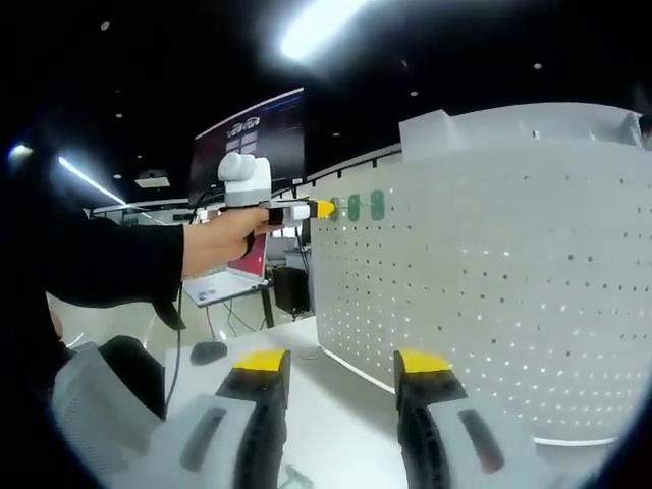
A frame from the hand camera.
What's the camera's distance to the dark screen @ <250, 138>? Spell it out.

six hundred forty-one millimetres

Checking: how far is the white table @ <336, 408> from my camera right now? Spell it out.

two hundred eighty-four millimetres

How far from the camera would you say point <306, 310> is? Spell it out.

two thousand five hundred ninety-two millimetres

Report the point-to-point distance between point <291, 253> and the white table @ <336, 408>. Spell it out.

two thousand seven hundred eleven millimetres

